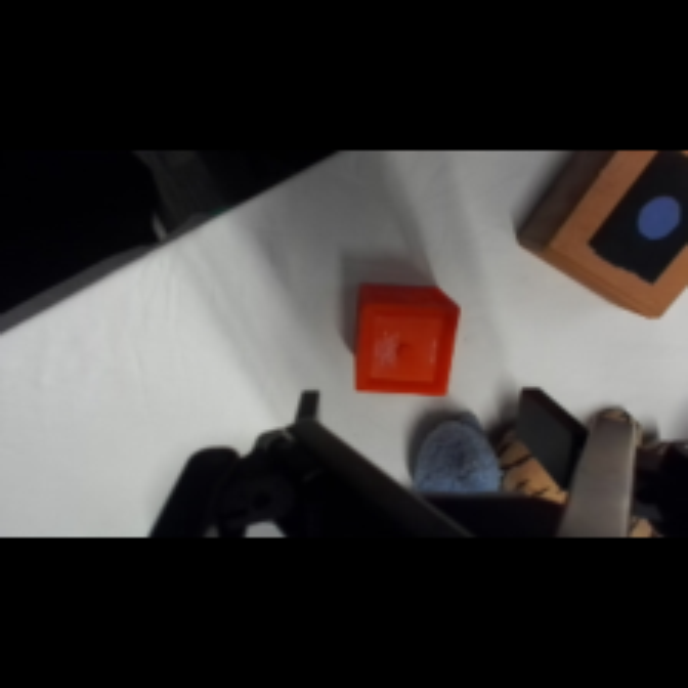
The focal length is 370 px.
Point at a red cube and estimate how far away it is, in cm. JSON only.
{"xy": [406, 339], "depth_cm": 21.6}
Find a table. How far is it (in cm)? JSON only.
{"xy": [185, 370], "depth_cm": 27.7}
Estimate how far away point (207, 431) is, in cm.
29.4
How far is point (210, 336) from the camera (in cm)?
26.8
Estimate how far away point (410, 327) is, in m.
0.214
